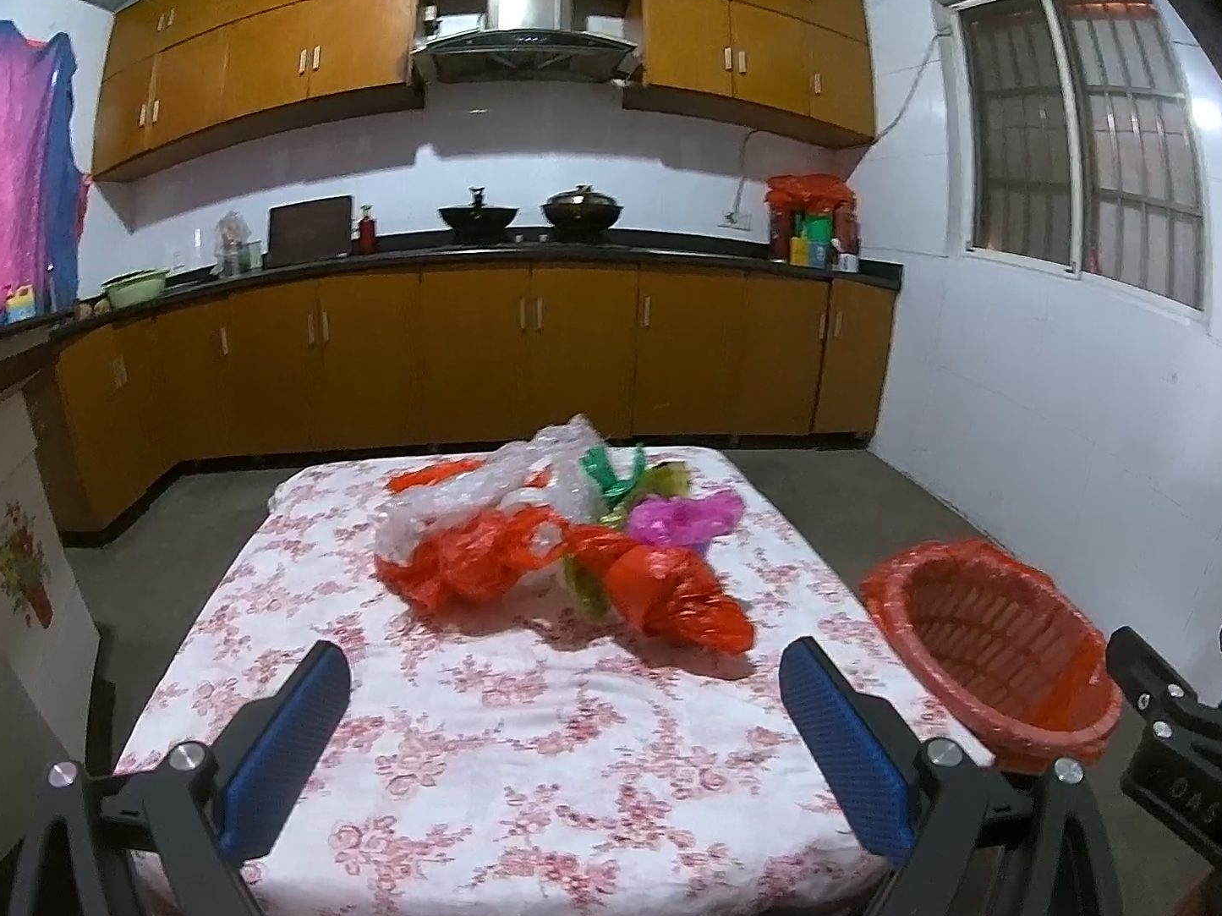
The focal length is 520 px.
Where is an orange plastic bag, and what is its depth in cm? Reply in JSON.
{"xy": [662, 589], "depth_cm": 31.6}
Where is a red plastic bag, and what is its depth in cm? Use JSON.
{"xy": [789, 192], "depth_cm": 189.2}
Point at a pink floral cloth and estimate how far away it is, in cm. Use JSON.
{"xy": [535, 792], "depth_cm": 24.2}
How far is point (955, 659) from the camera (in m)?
0.46
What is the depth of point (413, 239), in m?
1.98
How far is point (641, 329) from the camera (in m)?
1.76
